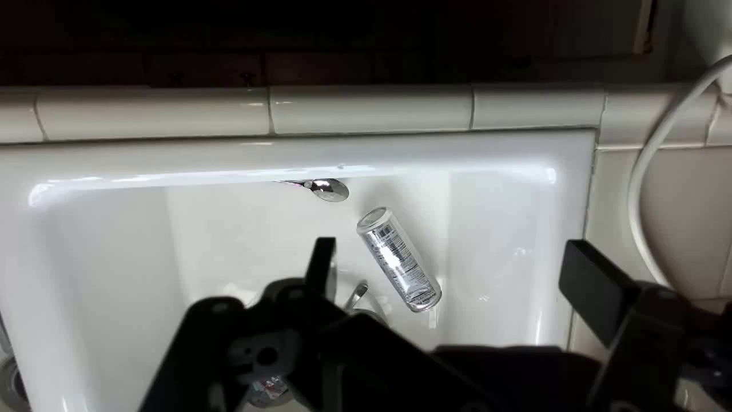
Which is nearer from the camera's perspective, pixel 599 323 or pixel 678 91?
pixel 599 323

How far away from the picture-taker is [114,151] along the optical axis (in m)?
0.276

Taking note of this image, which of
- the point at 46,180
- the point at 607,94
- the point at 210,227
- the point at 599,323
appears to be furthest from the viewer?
the point at 210,227

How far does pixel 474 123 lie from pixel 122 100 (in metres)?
0.245

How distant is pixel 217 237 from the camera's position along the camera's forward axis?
1.692 feet

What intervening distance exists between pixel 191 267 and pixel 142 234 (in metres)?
0.087

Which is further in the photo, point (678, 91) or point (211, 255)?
point (211, 255)

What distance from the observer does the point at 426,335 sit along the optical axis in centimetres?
60.3

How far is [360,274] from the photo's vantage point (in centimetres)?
55.9

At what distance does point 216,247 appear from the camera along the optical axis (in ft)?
1.707

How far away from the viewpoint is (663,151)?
0.359 m

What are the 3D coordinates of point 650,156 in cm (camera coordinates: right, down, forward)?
(23.1, -4.3, 34.5)

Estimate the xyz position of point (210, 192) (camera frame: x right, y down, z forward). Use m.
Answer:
(-0.188, -0.019, 0.496)

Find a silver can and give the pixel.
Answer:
(400, 261)

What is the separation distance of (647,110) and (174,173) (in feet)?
1.187

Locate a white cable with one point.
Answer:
(637, 194)

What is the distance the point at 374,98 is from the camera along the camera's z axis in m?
0.293

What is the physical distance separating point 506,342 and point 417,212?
189 millimetres

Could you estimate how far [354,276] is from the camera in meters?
0.558
